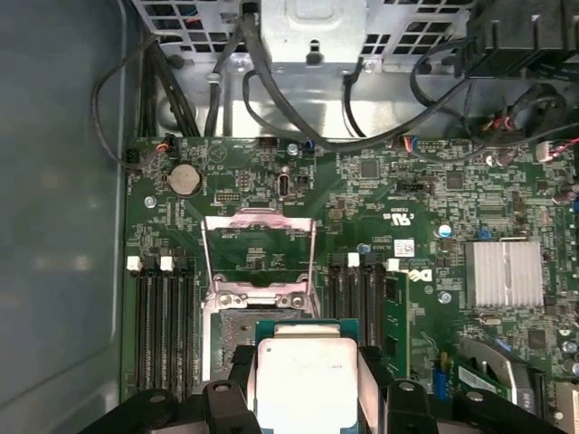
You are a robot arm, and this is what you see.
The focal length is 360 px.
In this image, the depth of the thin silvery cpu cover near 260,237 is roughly 9.3 inches.
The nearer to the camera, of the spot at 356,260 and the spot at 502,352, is the spot at 502,352.
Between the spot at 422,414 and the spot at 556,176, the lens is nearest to the spot at 422,414.
